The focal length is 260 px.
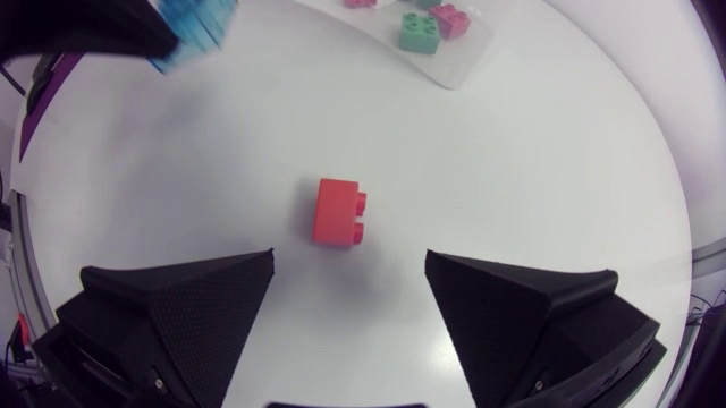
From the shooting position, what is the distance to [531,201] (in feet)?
0.525

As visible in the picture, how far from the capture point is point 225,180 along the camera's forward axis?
0.158 meters

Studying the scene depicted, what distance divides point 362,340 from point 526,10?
1.572ft

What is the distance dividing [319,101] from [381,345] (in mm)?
167

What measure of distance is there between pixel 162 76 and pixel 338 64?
0.182 m

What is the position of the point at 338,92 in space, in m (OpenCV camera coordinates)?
(-0.010, -0.073, 0.182)

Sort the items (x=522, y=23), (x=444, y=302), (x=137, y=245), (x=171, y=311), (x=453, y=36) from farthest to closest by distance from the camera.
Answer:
(x=522, y=23) → (x=453, y=36) → (x=137, y=245) → (x=444, y=302) → (x=171, y=311)

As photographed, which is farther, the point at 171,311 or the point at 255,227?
the point at 255,227

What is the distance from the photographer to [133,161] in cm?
16.1

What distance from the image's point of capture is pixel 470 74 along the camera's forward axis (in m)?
0.196

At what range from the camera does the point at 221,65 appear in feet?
0.631

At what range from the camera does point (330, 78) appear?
0.187m

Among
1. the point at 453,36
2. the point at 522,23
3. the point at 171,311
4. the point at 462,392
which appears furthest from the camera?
the point at 522,23

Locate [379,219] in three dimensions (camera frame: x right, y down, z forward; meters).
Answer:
(0.016, 0.017, 0.153)

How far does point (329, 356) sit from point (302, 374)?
21mm

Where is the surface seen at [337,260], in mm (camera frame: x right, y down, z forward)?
(-9, 40, 145)

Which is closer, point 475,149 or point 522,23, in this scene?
point 475,149

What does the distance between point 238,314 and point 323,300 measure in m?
0.073

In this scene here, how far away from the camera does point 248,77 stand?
186 millimetres

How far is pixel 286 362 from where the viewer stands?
4.88 inches

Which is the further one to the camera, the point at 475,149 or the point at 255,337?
the point at 475,149

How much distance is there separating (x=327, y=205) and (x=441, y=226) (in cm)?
7.5

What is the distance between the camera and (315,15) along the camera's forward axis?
0.216 meters
